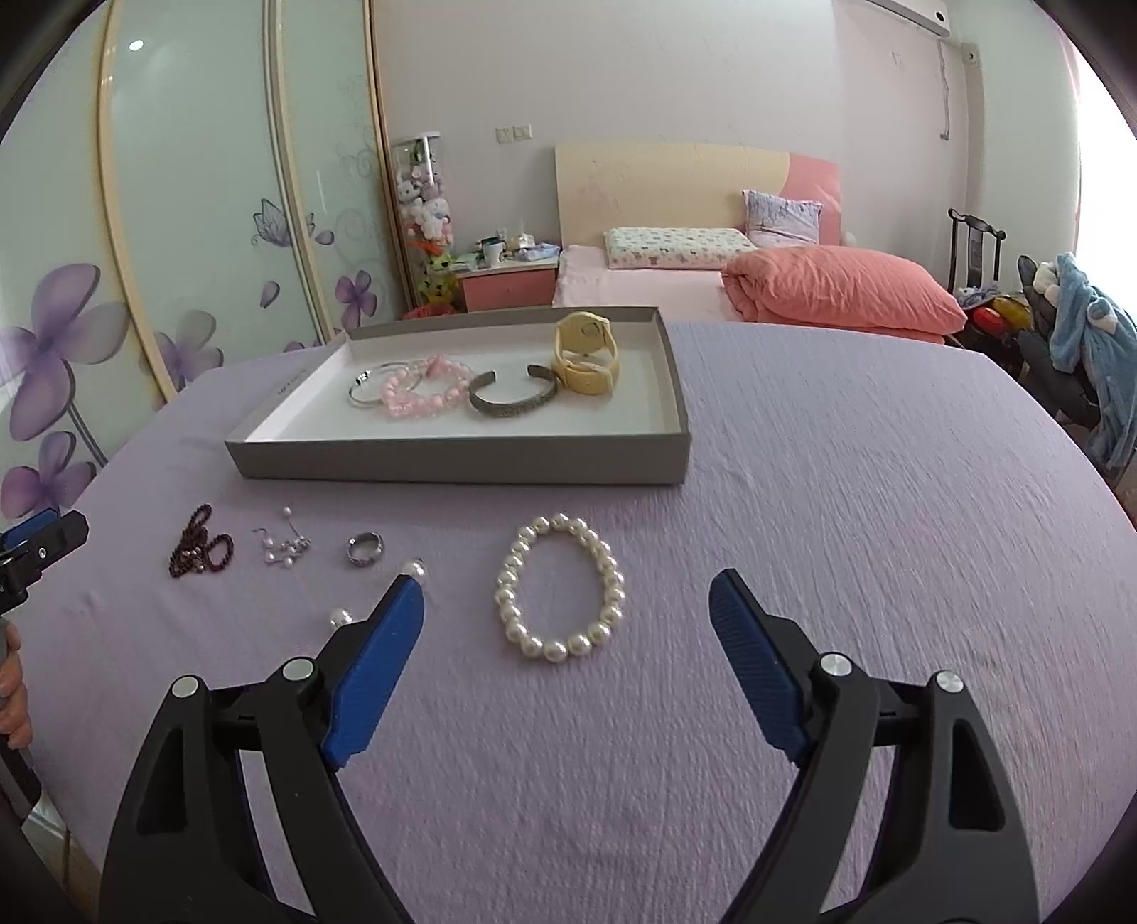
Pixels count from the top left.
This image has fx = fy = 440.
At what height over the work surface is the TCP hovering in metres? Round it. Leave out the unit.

0.06

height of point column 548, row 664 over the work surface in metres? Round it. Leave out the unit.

0.00

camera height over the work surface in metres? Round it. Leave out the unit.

0.16

